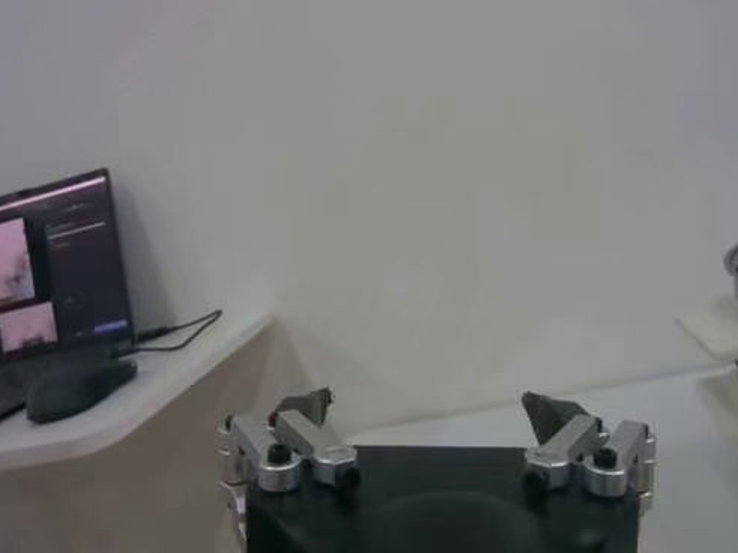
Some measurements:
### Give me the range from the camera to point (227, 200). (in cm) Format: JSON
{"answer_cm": 70.5}

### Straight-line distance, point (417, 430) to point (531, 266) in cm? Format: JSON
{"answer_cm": 27.2}

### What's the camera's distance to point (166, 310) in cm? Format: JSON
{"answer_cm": 75.4}

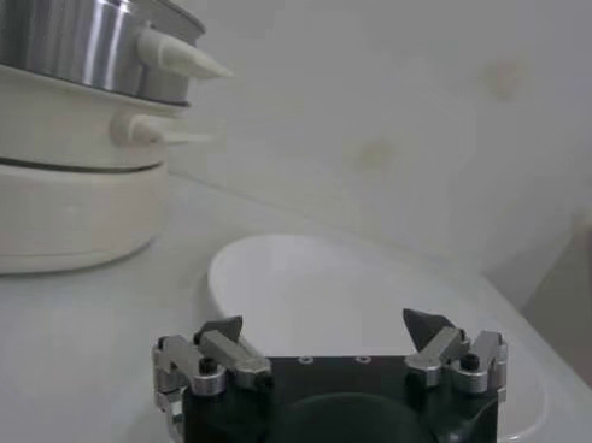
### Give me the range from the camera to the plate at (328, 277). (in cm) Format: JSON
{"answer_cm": 46.4}

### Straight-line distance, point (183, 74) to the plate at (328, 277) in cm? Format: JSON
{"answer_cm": 26.6}

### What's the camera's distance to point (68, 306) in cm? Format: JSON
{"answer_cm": 29.1}

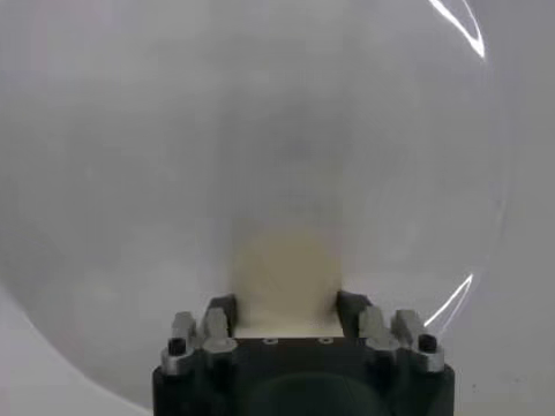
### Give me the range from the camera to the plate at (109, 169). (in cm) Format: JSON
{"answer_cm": 20.8}

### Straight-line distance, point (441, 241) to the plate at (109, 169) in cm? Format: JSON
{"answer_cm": 21.6}

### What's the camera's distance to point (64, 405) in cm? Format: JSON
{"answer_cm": 21.3}

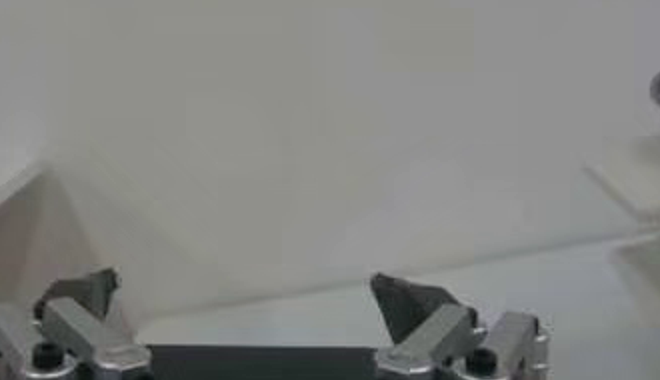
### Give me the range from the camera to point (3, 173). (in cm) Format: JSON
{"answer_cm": 61.3}

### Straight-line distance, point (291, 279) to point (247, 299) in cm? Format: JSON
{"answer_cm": 5.3}

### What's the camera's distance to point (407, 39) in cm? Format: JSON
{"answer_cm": 64.7}

